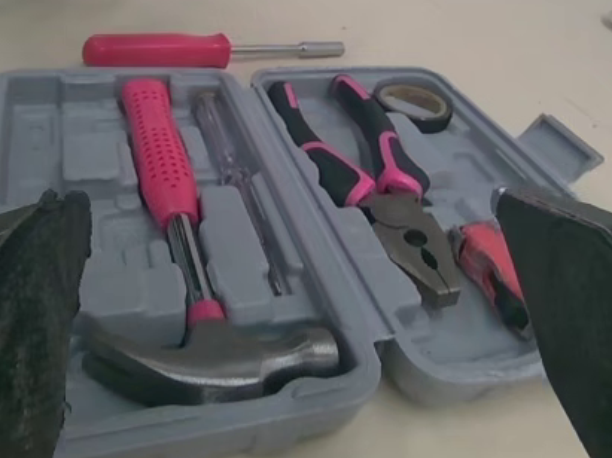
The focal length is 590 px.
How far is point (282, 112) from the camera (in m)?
0.296
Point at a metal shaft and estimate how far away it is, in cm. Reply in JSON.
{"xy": [310, 48], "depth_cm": 38.8}
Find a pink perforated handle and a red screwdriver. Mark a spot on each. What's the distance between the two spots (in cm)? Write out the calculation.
Pink perforated handle: at (164, 173), depth ≈ 23.5 cm
Red screwdriver: at (142, 48), depth ≈ 33.2 cm
Offset across the image ≈ 7.2 cm
Depth offset = 33.2 − 23.5 = 9.7 cm
Total distance = √(offset across the image² + depth offset²) = √(7.2² + 9.7²) = 12.1 cm
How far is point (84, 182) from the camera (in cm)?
22.7
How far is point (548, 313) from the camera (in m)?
0.083
